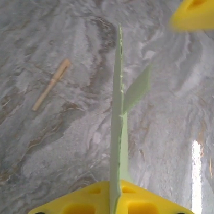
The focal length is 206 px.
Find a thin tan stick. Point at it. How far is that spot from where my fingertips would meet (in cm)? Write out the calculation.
Where the fingertips would meet: pixel (110, 192), depth ≈ 9.3 cm
Thin tan stick: pixel (50, 85), depth ≈ 44.3 cm
Forward = object depth - fingertip depth = 44.3 - 9.3 = 35.0 cm
Right of the fingertips ≈ -12.5 cm
Down from the fingertips ≈ -10.1 cm
Straight-line distance = √(forward² + right² + down²) = √(35.0² + (-12.5)² + (-10.1)²) = 38.5 cm
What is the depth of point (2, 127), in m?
0.405
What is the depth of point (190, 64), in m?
0.473
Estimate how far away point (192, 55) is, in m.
0.483
